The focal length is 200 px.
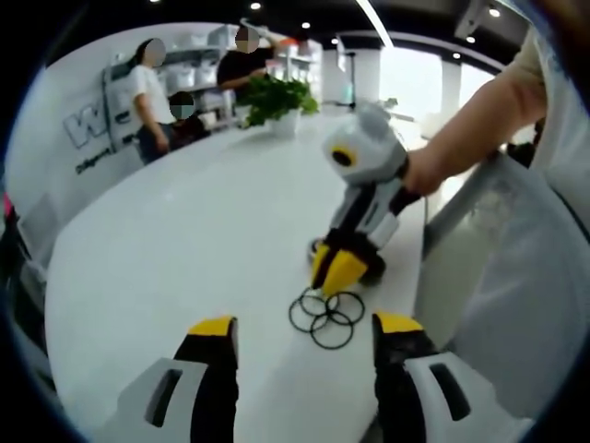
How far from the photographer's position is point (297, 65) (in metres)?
2.676

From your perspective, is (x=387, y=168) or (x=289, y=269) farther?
(x=289, y=269)

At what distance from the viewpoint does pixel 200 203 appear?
0.403 meters

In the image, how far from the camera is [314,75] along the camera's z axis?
9.887ft

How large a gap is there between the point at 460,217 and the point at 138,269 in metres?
0.547

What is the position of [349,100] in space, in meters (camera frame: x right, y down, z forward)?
(0.495, -1.304, 1.659)

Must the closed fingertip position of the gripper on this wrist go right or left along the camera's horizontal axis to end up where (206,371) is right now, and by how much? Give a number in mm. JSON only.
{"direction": "left", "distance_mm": 40}

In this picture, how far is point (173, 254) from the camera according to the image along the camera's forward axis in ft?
0.915

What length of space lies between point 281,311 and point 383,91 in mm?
4241

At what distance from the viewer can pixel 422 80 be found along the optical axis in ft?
8.048

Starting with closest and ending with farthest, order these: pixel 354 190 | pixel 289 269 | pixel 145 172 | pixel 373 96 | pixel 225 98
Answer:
1. pixel 354 190
2. pixel 289 269
3. pixel 145 172
4. pixel 225 98
5. pixel 373 96

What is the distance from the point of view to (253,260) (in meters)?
0.265

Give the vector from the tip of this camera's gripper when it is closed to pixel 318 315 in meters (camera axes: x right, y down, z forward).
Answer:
(0.015, 0.035, 0.081)

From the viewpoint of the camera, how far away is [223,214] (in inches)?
14.12

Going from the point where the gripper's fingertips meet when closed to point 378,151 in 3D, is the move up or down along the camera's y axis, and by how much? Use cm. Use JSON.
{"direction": "up", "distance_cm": 12.9}

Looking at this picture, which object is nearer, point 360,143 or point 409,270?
point 360,143

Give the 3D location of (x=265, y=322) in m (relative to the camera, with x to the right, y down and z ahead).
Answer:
(-0.039, 0.103, 0.193)

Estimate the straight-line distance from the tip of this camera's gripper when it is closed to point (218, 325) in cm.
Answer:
5.5

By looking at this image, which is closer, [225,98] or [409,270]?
[409,270]

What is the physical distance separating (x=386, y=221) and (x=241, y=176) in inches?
16.82

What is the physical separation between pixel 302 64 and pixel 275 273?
13.150ft

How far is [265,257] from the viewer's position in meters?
0.268

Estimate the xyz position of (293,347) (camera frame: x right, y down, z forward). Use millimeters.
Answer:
(-8, 120, 171)

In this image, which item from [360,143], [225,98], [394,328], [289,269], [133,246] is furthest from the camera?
[225,98]

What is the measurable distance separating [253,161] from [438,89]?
4.152 meters

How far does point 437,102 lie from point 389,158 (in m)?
4.238

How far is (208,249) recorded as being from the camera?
11.23 inches
